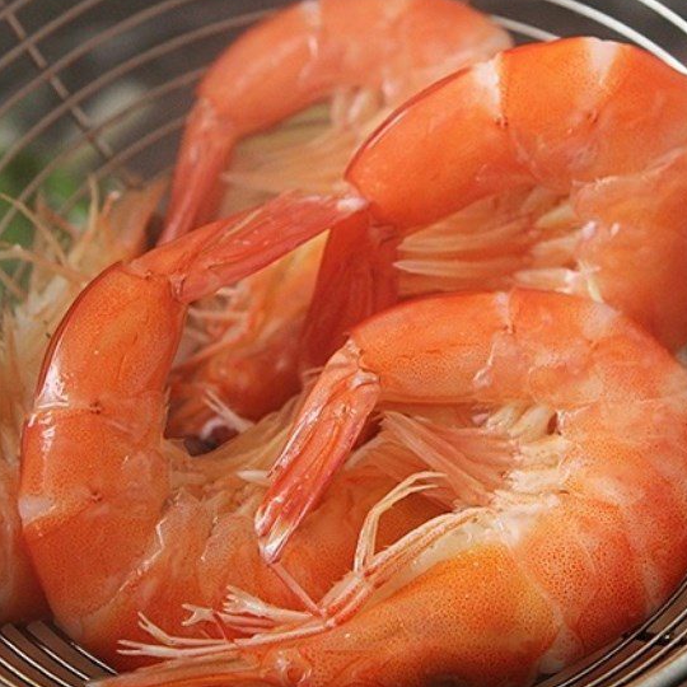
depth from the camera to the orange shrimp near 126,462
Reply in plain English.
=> Depth: 12.4 in.
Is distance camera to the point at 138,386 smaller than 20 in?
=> yes
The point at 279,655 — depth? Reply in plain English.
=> It's 11.8 in away.
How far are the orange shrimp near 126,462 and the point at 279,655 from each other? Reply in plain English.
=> Close to 1.4 in.
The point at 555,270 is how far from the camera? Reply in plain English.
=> It's about 13.4 in away.
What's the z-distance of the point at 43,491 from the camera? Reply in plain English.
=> Around 12.1 in.
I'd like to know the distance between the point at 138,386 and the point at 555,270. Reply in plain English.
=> It comes to 2.8 in.
